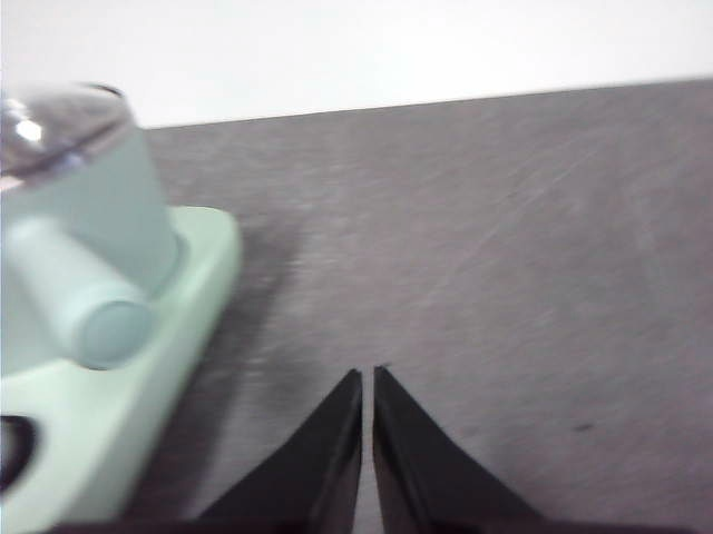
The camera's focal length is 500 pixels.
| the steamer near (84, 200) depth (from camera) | 23 cm |
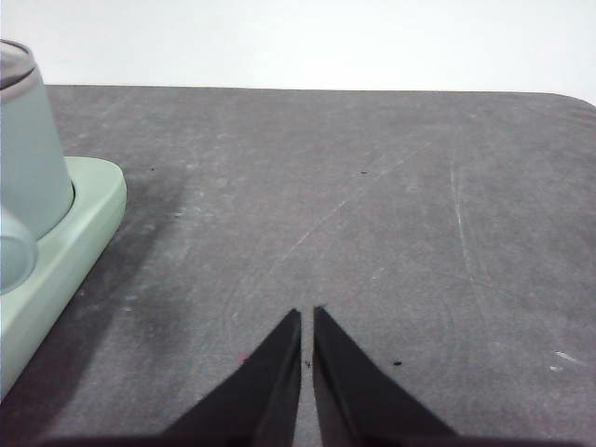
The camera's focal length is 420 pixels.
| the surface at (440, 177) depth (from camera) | 44 cm |
